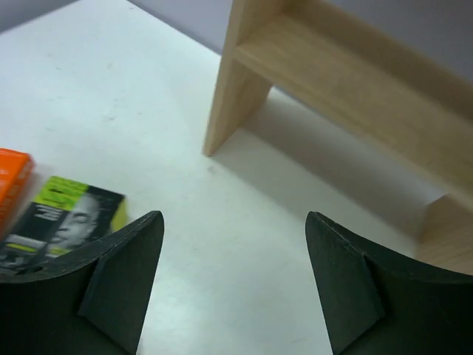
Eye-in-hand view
**Turning the image 90 degrees clockwise, in which half would the orange pack at <15, 163> land, top or bottom?**
top

**If only the left half of the picture were blacked out, would the orange pack at <15, 163> be mostly blacked out too?**
yes

